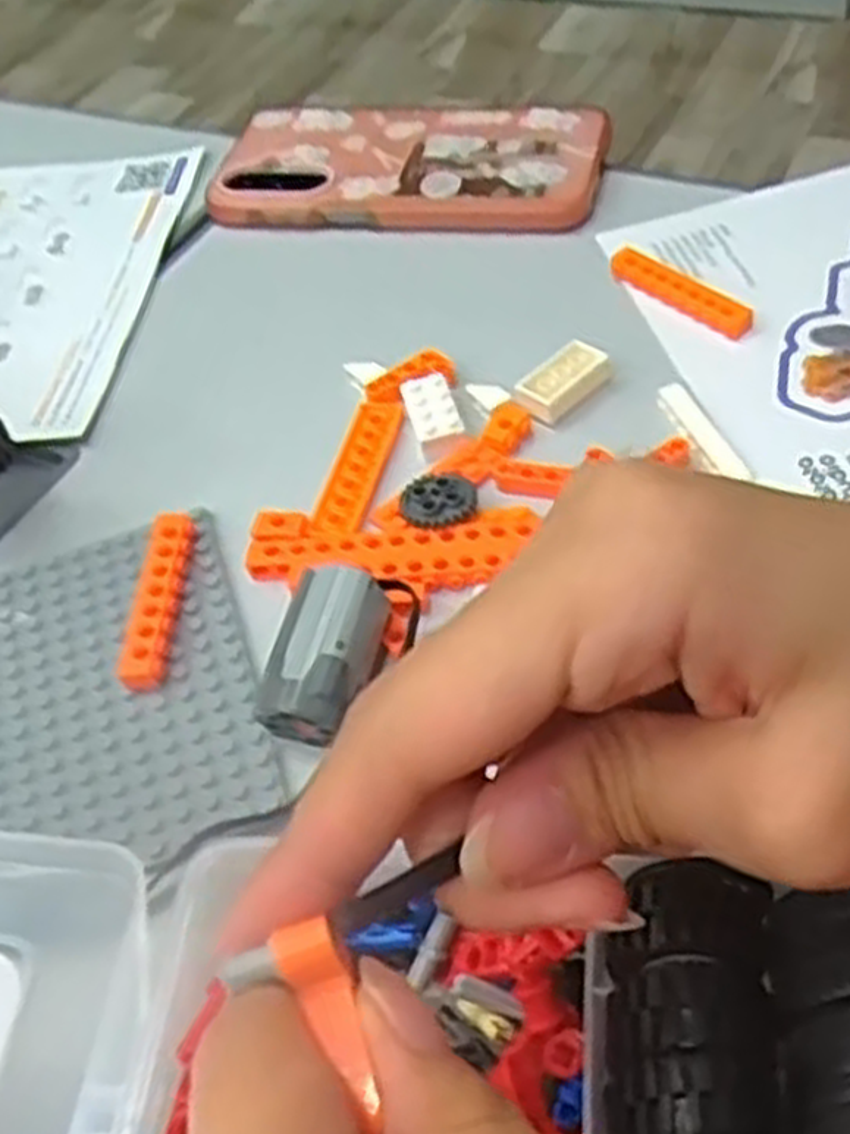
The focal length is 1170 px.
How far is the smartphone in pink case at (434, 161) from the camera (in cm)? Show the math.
Edge pixels: (217, 169), (603, 169)
Real size ≈ 17.1 cm
Apparent size = 603 - 217 = 386 px
Distance = focal length · real size / apparent size = 1170 · 17.1 / 386 = 51.8 cm
